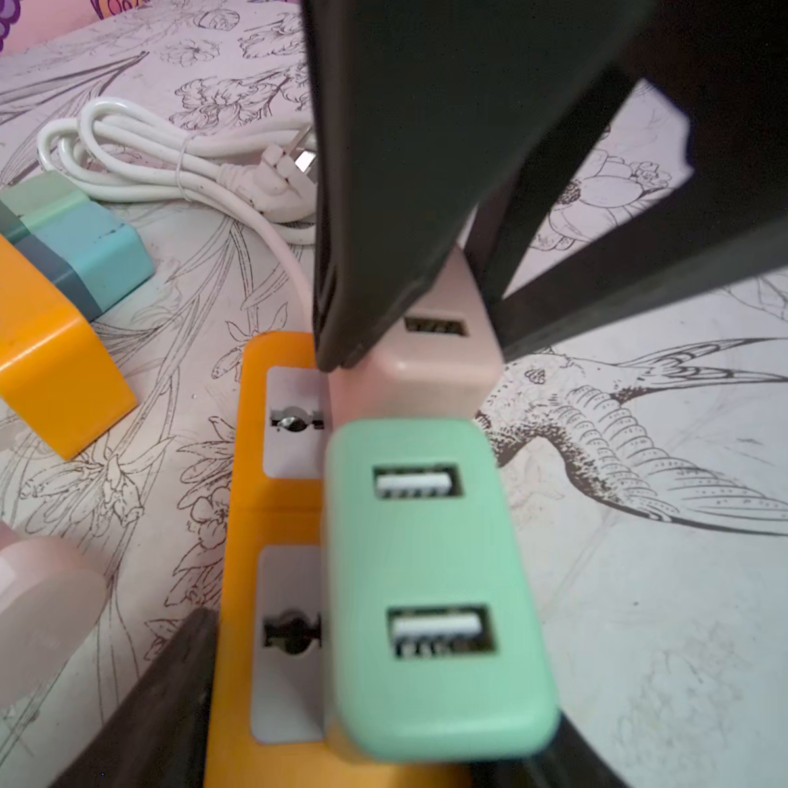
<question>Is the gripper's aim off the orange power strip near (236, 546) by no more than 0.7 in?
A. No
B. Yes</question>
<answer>A</answer>
